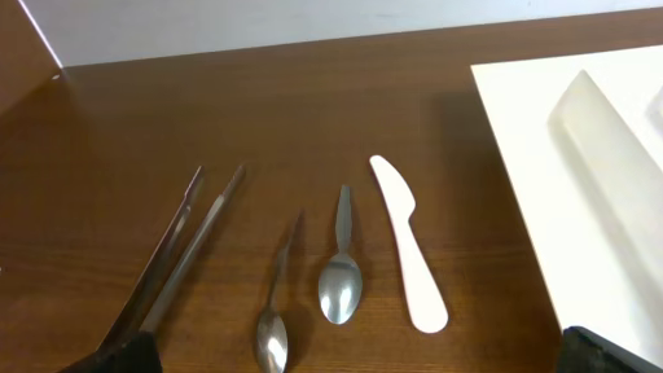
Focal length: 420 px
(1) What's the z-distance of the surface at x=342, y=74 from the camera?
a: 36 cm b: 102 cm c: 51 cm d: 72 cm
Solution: c
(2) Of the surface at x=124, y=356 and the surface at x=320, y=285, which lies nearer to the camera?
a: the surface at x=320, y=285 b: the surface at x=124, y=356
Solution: b
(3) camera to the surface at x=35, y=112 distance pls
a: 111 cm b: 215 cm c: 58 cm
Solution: c
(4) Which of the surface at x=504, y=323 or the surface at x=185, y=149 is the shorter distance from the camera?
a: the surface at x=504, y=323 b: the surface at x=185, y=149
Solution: a
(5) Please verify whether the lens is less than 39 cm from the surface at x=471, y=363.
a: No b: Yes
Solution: b
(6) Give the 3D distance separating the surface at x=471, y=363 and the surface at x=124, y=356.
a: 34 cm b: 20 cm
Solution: b
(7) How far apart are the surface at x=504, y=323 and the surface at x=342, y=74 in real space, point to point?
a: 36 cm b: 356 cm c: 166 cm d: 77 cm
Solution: a
